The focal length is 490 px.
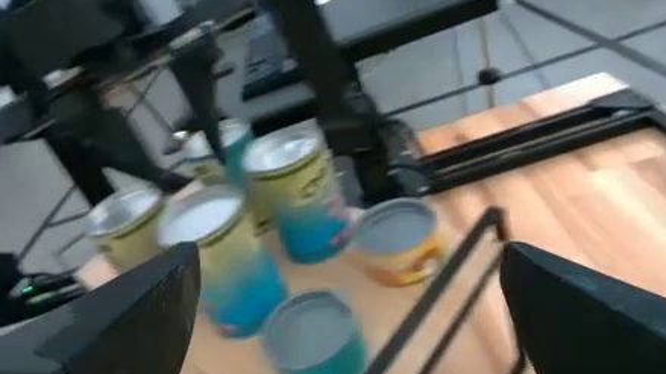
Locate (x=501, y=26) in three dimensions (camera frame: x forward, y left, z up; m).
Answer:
(3.443, -1.165, 1.118)

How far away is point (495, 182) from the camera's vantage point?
2.208 ft

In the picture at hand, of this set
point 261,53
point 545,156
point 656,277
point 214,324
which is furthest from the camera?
point 261,53

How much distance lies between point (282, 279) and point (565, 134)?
1.574 feet

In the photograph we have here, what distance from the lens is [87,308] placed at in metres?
0.072

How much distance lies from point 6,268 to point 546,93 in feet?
2.971

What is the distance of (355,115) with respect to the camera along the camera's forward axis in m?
0.602

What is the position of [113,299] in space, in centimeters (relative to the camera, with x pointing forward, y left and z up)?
(7.5, 3.4, -1.7)

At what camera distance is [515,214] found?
2.008ft

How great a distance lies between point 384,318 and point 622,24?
10.586ft

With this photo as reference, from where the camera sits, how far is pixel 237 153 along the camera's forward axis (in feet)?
1.441

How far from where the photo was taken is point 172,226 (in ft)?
1.142

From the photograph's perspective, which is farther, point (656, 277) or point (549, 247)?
point (549, 247)

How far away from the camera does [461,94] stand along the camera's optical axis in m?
2.785

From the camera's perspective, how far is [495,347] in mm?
471

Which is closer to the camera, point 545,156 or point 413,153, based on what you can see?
point 545,156

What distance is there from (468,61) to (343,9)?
2.218 metres
